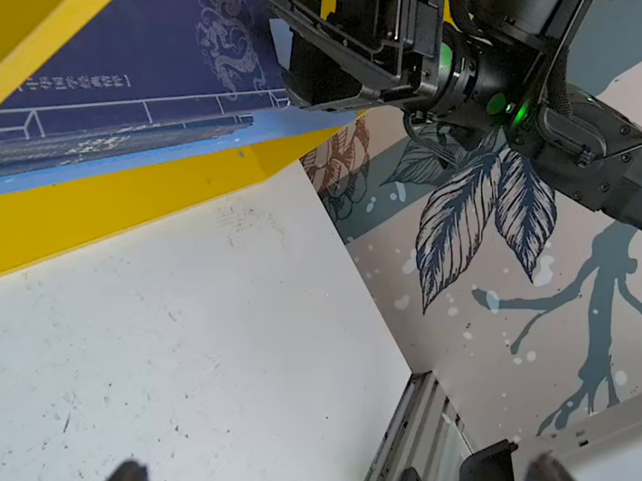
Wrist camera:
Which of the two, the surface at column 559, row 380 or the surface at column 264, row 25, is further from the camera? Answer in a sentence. That would be the surface at column 559, row 380.
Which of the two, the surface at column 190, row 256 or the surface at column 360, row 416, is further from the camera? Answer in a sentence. That would be the surface at column 360, row 416.
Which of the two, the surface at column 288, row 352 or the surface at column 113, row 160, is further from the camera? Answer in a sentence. That would be the surface at column 288, row 352.
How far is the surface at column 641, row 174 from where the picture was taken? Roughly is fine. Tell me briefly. Maybe 347 mm.
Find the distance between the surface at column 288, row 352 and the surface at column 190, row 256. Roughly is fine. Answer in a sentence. It comes to 139 mm.
